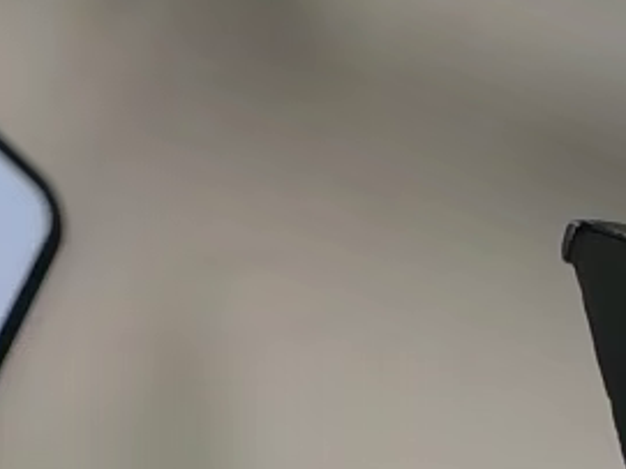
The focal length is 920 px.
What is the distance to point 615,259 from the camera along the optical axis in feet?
0.327

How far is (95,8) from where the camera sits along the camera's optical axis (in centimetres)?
30.6

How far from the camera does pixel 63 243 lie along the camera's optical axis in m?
0.226

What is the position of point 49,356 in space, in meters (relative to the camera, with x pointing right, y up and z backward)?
(-0.060, -0.028, -0.204)

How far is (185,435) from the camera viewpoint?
7.78 inches

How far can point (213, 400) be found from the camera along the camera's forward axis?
205mm

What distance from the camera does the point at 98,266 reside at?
0.733 ft

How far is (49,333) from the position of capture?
0.208 metres

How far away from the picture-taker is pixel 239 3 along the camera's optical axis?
32.4 cm

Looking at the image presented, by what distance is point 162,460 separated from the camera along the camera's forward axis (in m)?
0.192
